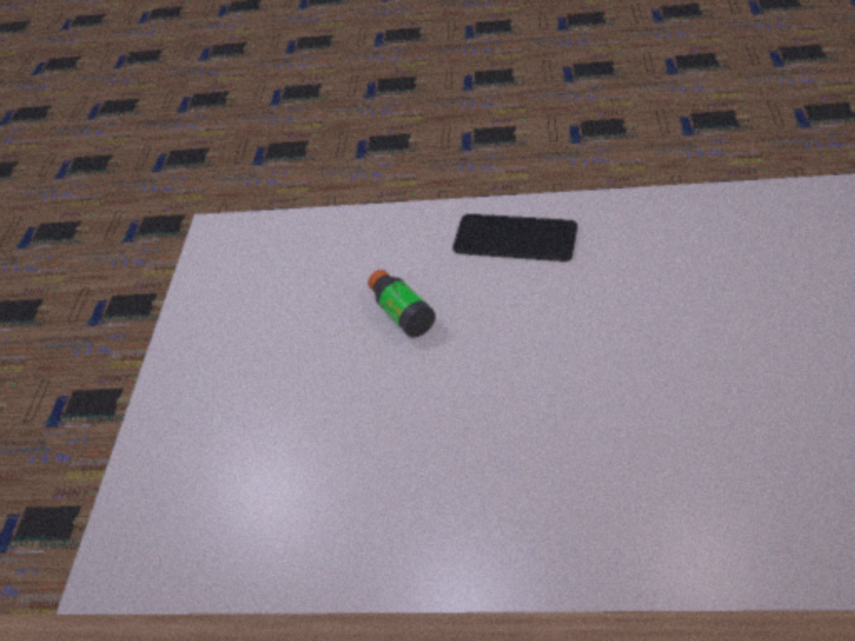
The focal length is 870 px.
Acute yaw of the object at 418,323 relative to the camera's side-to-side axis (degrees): 56
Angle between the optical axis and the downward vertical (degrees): 43
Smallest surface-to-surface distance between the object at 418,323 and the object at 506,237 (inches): 3.8
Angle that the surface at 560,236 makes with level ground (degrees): 0
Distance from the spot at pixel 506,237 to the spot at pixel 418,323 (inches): 7.6
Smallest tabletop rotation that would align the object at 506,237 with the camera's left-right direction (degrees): 13
